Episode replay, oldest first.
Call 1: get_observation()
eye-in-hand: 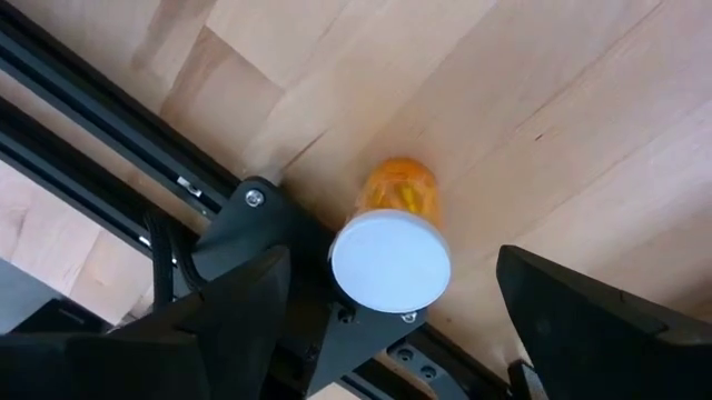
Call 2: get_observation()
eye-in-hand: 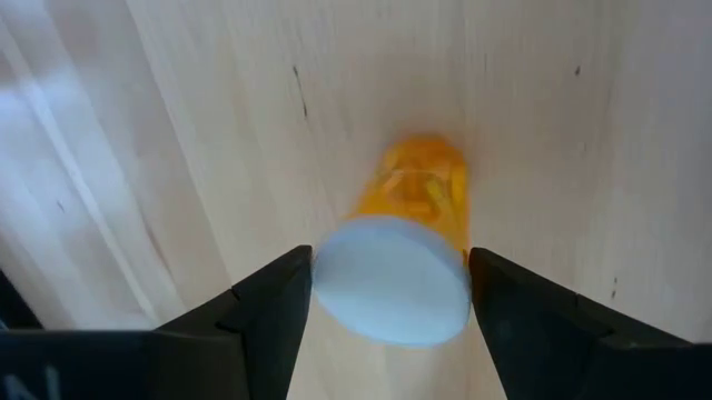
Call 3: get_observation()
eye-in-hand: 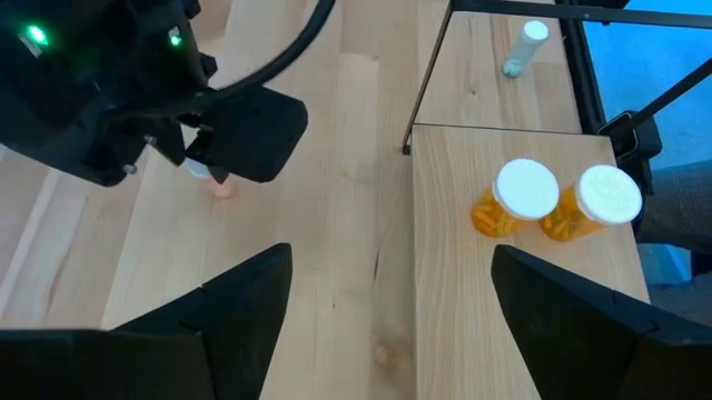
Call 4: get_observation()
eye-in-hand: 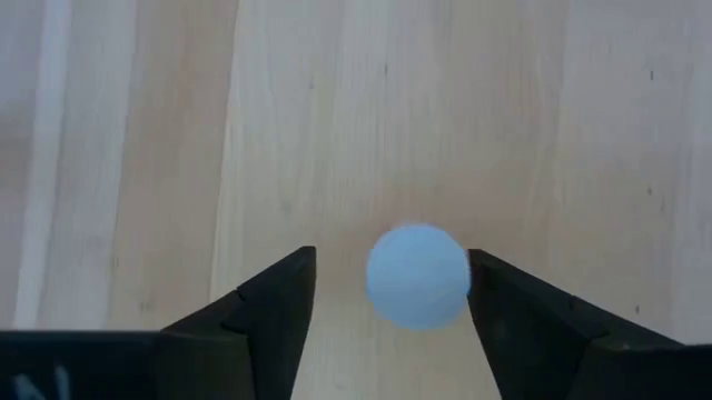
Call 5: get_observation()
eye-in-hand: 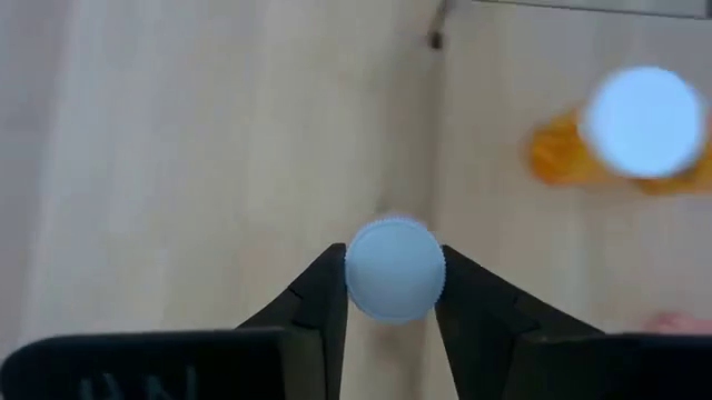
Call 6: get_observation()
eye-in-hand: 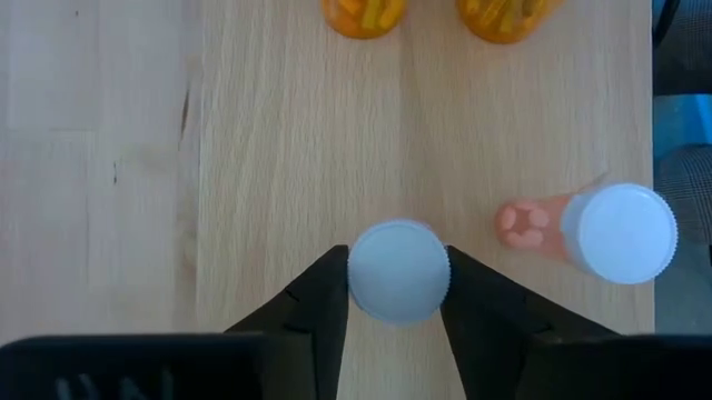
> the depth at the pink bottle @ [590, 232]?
roughly 9.3 cm
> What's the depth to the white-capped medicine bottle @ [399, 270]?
roughly 9.0 cm
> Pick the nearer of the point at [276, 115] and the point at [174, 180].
the point at [276, 115]
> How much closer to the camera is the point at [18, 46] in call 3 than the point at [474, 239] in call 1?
8.8 cm
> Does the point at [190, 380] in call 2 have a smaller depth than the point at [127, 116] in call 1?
yes
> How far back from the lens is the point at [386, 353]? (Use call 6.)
roughly 15.2 cm
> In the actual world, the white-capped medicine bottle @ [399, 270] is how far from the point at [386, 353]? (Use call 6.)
roughly 7.8 cm
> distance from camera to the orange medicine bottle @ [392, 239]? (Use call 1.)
roughly 13.1 cm
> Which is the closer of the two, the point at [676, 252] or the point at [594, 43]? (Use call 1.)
the point at [594, 43]
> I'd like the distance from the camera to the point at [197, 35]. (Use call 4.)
roughly 16.2 cm
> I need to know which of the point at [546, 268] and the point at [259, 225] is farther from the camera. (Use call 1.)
the point at [259, 225]
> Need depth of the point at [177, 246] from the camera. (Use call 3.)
roughly 34.0 cm
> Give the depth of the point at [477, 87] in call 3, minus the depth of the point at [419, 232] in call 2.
33.2 cm
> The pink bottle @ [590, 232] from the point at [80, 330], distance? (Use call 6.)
roughly 24.5 cm
